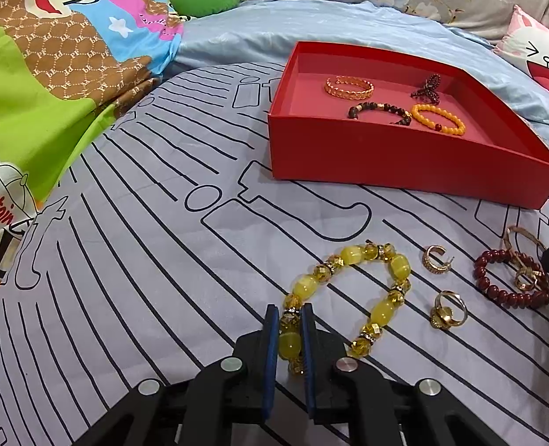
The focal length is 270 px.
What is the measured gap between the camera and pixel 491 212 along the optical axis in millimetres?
159

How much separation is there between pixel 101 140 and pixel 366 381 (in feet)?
1.08

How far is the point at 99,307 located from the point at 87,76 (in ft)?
1.27

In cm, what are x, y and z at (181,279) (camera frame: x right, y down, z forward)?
(-5.2, 3.0, 14.1)

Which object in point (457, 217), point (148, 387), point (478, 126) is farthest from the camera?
point (478, 126)

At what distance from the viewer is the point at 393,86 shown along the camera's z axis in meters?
0.31

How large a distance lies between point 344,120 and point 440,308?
4.51 inches

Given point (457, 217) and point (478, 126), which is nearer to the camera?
point (457, 217)

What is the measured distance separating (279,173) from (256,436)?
0.15 m

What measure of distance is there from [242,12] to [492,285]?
96.8cm

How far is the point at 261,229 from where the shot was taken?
16.0cm

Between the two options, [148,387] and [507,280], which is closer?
[148,387]

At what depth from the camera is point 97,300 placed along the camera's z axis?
132 millimetres

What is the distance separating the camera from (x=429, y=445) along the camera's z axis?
4.0 cm

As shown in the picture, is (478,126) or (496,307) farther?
(478,126)

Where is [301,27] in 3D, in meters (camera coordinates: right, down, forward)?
(0.049, -0.412, 0.456)

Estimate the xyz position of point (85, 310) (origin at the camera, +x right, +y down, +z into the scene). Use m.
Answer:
(-0.115, 0.050, 0.128)

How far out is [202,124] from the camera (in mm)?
250

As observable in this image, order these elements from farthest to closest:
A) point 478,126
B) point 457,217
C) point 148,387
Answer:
point 478,126 > point 457,217 > point 148,387

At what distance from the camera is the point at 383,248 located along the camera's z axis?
0.473 ft

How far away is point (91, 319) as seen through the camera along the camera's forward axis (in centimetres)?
12.4

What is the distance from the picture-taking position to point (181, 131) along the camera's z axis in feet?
0.80

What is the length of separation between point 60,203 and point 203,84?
245 mm
